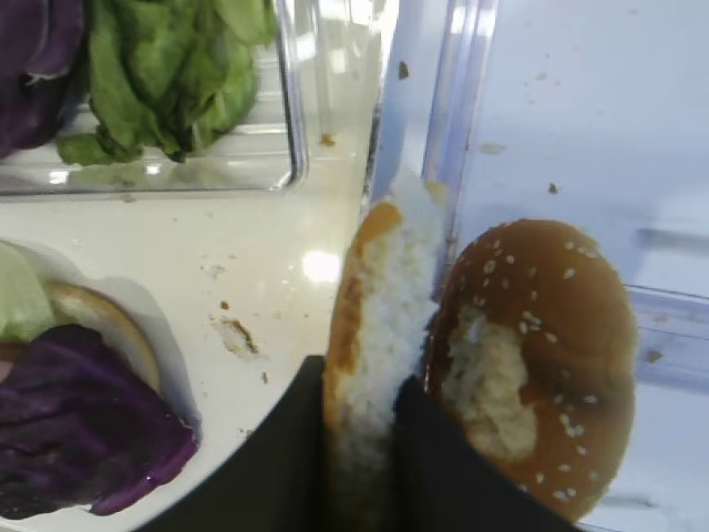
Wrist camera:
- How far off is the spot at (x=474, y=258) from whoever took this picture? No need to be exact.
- 16 centimeters
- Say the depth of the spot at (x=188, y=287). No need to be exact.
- 23 centimeters
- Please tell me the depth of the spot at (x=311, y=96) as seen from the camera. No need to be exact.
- 20 centimeters
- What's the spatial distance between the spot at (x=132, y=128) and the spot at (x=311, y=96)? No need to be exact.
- 6 centimeters
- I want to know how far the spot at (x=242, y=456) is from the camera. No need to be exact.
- 8 centimeters
